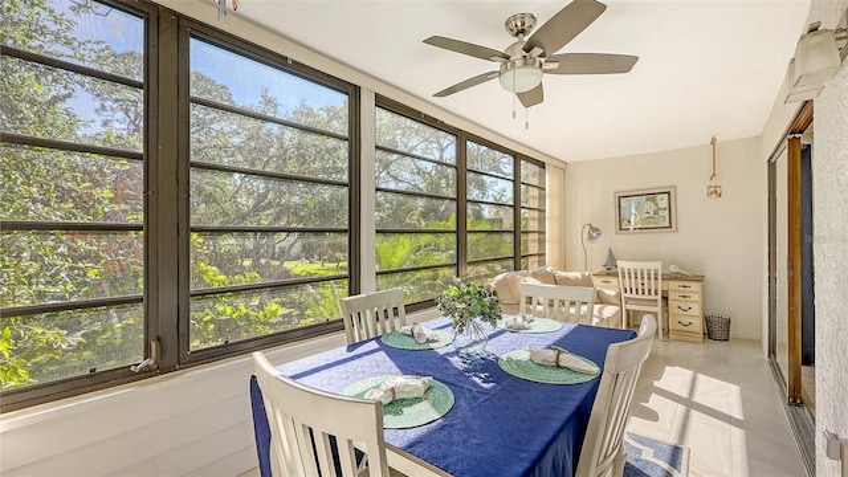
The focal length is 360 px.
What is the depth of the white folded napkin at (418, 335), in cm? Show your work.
Edges: (403, 325), (436, 341)
Real size ≈ 19.0 cm
Apparent size = √((436 − 403)² + (341 − 325)²) = 37 px
Depth = focal length × real size / apparent size = 360 × 19.0 / 37 = 184.9 cm
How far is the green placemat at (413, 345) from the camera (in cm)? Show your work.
Edges: (381, 341), (452, 339)
Real size ≈ 36.4 cm
Apparent size = √((452 − 381)² + (341 − 339)²) = 71 px
Depth = focal length × real size / apparent size = 360 × 36.4 / 71 = 184.6 cm
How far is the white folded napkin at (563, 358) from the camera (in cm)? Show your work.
Edges: (528, 353), (598, 367)
Real size ≈ 29.2 cm
Apparent size = √((598 − 528)² + (367 − 353)²) = 71 px
Depth = focal length × real size / apparent size = 360 × 29.2 / 71 = 148.1 cm
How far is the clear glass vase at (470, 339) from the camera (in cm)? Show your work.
Edges: (470, 319), (470, 356)
Real size ≈ 18.5 cm
Apparent size = 356 − 319 = 37 px
Depth = focal length × real size / apparent size = 360 × 18.5 / 37 = 180.0 cm
